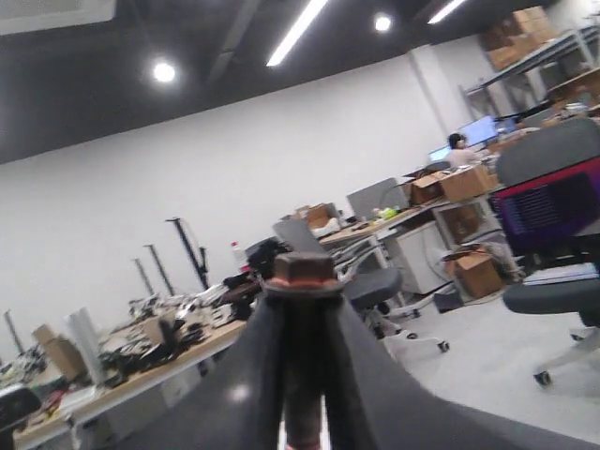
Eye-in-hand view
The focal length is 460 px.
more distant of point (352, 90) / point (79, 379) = point (352, 90)
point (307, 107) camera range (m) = 5.8
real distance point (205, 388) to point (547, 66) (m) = 7.5
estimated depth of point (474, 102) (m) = 6.7
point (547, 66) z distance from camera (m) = 6.4
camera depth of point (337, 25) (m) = 6.0
